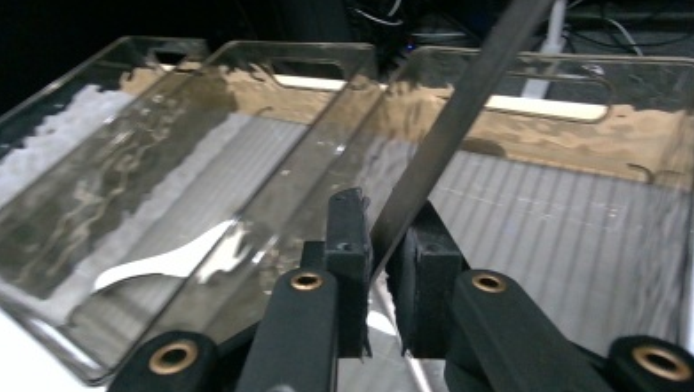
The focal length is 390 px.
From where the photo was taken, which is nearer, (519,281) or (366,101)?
(519,281)

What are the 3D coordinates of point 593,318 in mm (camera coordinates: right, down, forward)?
(124, 62, 197)

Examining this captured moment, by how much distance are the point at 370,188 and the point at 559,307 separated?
0.412 feet

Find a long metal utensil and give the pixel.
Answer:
[465,112]

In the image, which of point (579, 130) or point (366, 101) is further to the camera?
point (366, 101)

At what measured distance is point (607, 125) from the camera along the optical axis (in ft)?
0.77

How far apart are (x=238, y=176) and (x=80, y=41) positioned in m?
0.85

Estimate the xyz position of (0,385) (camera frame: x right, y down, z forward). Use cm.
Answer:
(-23.7, 13.0, 25.9)

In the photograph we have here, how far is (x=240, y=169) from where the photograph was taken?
345mm

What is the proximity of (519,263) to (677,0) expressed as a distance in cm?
174.4

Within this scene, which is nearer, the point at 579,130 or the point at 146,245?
the point at 579,130

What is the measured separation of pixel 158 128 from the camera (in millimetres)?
344

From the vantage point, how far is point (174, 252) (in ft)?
0.91

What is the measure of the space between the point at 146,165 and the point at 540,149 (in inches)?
12.71

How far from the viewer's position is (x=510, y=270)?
224mm

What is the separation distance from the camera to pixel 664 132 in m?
0.22

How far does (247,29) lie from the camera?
141.6 cm

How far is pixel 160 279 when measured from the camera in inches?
11.10
